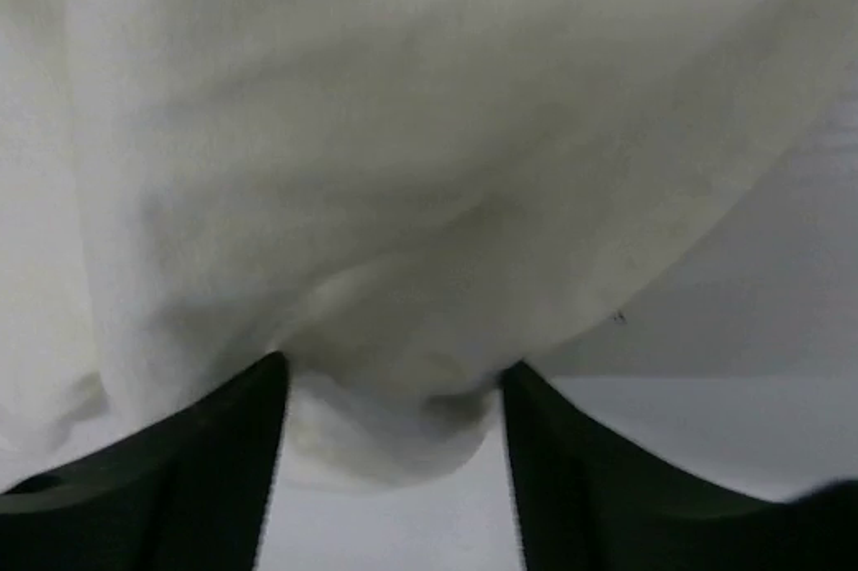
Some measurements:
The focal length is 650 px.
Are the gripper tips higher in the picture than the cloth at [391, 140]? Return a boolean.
false
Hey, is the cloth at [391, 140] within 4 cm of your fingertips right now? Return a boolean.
false
